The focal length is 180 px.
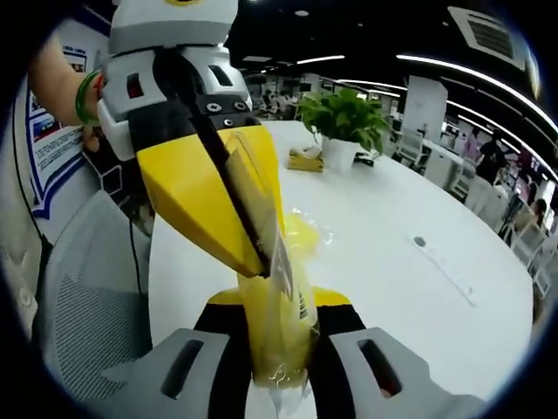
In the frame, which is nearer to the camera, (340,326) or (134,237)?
(340,326)

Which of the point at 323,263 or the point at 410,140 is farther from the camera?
the point at 410,140

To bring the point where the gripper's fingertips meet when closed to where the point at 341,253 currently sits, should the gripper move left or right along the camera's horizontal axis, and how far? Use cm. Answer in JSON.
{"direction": "right", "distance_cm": 11.2}

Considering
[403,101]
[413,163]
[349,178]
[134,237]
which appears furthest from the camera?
[403,101]

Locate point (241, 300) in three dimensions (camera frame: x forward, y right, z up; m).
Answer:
(0.079, -0.019, -0.045)

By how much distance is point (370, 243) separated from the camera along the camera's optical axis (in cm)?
37.6

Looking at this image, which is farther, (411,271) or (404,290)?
(411,271)

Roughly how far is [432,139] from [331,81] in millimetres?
3485

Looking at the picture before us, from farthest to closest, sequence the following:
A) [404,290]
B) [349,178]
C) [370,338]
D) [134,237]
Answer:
[349,178] > [134,237] > [404,290] > [370,338]

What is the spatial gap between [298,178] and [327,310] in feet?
1.862

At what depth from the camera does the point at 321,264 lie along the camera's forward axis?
0.325 metres

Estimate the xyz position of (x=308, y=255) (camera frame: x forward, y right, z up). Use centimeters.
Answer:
(34.3, 5.4, -9.3)

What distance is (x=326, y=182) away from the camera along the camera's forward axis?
2.015 ft

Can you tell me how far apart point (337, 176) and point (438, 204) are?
465 mm

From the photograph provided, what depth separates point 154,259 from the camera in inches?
11.60

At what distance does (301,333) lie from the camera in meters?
0.062

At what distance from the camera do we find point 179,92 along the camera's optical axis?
59mm

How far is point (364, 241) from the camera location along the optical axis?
0.380m

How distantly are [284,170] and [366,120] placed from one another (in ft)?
1.175

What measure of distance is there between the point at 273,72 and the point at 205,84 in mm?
6421

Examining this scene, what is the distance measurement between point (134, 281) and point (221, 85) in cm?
33.8

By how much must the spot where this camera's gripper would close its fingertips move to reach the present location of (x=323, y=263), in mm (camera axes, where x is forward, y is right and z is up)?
(202, 69, -51)

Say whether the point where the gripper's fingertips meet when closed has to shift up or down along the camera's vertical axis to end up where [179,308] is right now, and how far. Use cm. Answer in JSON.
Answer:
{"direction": "down", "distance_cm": 10.5}

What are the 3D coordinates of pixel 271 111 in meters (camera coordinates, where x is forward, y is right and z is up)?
(5.255, -0.269, 2.997)

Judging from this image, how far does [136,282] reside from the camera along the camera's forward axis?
0.233m

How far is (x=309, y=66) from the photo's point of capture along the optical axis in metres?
4.556

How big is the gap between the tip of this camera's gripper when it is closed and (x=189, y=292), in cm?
22.2
